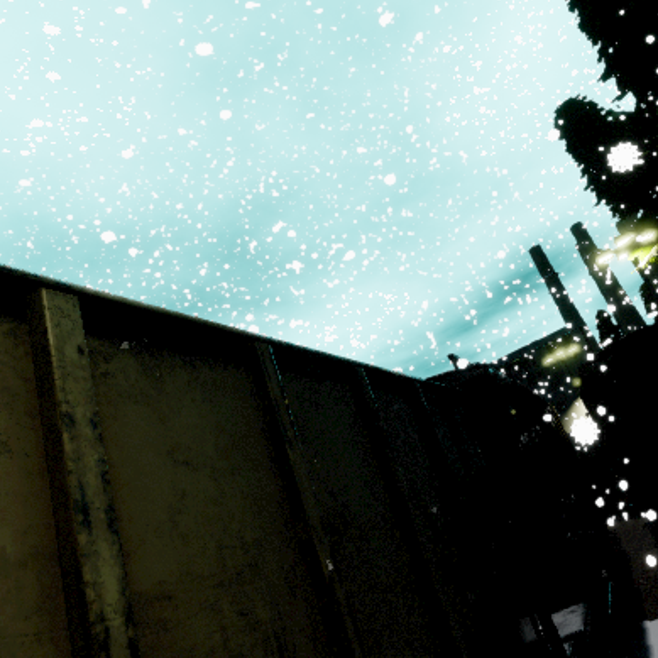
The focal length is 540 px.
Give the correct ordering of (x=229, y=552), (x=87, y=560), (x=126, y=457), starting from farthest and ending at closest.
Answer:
(x=229, y=552) > (x=126, y=457) > (x=87, y=560)

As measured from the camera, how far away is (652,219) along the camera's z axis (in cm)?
1877

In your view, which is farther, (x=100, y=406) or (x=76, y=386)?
(x=100, y=406)

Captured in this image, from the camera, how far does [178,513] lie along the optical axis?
212 cm

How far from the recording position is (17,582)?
1.58m

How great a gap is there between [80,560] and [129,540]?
10.1 inches

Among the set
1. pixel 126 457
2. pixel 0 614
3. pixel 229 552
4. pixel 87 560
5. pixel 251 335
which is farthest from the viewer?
pixel 251 335

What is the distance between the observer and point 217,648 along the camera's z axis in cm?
198

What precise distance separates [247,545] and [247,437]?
1.65 ft

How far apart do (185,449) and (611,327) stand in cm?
7555

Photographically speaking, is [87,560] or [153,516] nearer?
[87,560]

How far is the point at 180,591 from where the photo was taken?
1.97 meters

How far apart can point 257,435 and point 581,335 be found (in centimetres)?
5834

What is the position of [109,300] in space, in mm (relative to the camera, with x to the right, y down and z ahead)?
(-809, -117, 2197)

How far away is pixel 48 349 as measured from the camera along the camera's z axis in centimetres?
190

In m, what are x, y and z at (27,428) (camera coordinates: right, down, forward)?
(-0.88, 0.29, 1.80)

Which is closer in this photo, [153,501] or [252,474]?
[153,501]

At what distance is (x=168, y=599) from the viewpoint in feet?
6.29

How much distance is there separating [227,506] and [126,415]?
0.56 meters

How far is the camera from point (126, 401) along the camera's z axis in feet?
7.09

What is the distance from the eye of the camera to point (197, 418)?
7.99 feet

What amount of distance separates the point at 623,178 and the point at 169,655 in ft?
71.0

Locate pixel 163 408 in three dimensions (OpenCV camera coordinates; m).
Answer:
(-0.64, 0.31, 2.30)
